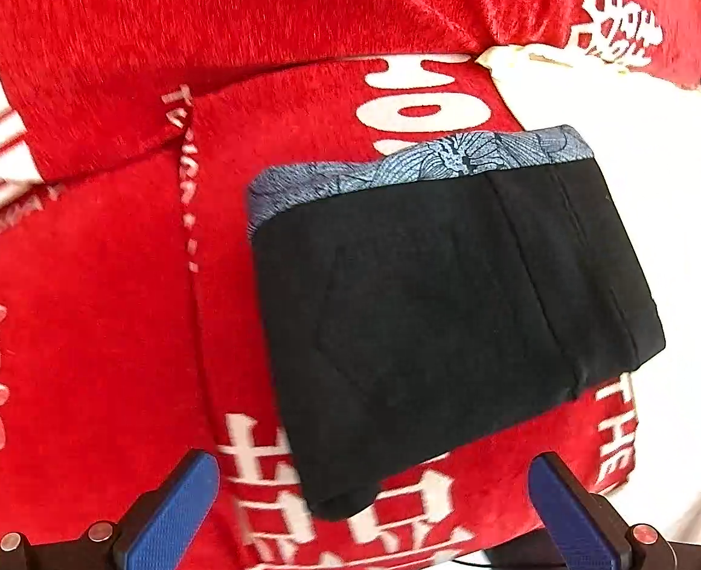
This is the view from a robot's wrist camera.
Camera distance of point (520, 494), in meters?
0.239 m from the camera.
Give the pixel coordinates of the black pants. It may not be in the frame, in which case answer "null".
(445, 319)
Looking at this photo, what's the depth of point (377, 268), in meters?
I'd estimate 0.217 m.
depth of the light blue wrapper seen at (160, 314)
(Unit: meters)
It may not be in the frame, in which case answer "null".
null
